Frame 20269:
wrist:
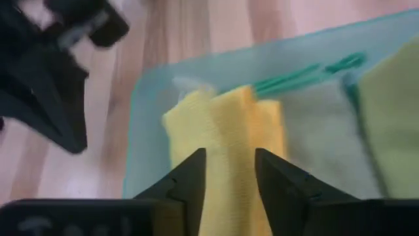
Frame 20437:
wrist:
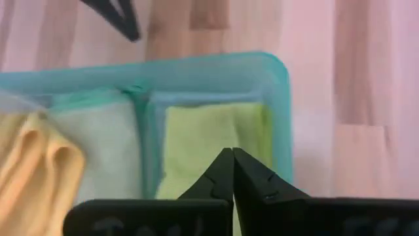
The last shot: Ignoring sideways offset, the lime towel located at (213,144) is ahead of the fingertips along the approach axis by 0.05m.
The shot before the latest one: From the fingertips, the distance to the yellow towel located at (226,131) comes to 0.03m.
